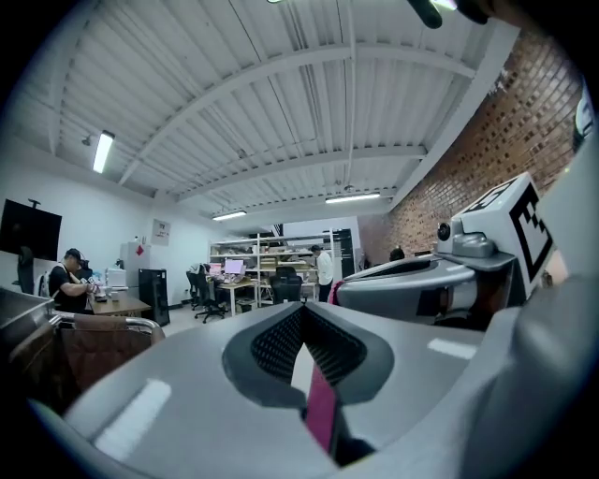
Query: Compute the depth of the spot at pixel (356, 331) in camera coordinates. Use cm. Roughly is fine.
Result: 6 cm
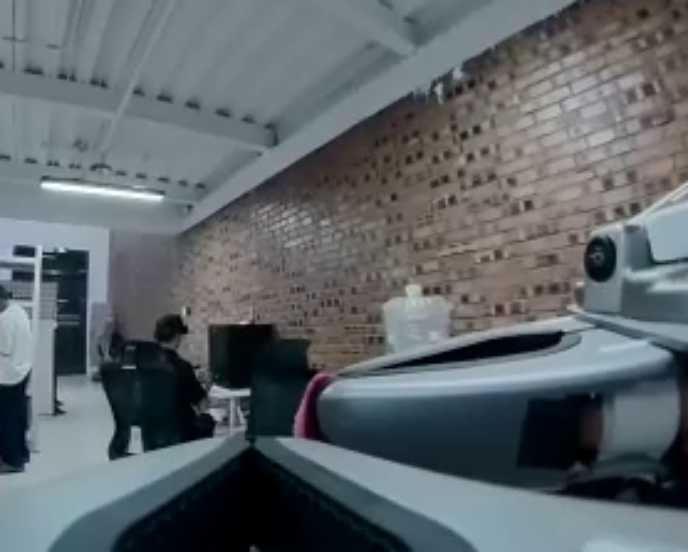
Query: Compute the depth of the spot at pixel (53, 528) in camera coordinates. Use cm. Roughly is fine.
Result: 5 cm
